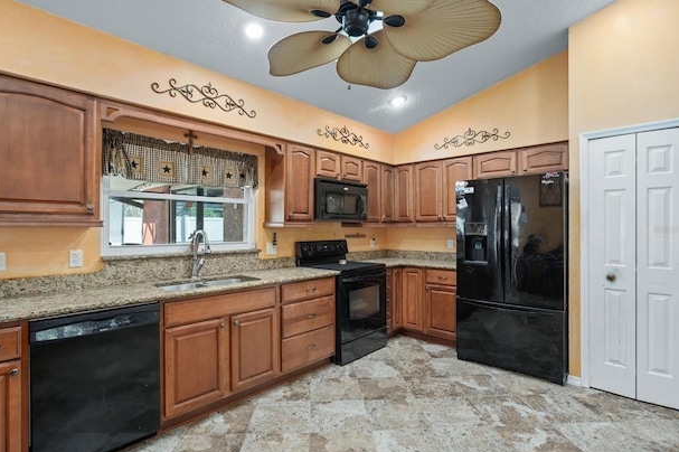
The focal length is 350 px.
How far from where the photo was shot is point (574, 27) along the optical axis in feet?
9.83

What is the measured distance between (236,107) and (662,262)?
11.6 feet

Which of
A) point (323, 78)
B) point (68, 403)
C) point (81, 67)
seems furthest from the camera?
point (323, 78)

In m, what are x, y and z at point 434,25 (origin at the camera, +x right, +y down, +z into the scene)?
(0.40, -0.85, 1.50)

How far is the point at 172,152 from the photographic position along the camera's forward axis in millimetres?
2848

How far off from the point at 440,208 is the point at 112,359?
3.47 metres

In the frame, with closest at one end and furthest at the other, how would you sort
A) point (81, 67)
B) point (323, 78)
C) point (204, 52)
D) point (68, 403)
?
point (68, 403) < point (81, 67) < point (204, 52) < point (323, 78)

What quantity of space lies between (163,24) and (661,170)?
364cm

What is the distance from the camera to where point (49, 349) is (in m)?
1.76

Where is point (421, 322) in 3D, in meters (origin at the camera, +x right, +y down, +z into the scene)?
(0.93, 1.11, 4.02)

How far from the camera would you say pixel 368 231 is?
4.71m

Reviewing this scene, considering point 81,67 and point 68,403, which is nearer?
point 68,403

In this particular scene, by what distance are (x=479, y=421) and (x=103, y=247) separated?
114 inches

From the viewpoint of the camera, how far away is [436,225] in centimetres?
423

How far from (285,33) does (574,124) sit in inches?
97.2

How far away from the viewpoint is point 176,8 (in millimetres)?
2213

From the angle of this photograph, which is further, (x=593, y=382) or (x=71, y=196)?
(x=593, y=382)

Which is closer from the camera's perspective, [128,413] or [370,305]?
[128,413]

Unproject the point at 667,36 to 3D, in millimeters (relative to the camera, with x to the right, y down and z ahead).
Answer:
(2378, -1376, 2592)

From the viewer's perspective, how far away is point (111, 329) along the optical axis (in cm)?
195

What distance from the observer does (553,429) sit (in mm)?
2300

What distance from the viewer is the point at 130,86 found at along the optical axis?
2397mm

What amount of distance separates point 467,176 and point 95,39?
3564 millimetres
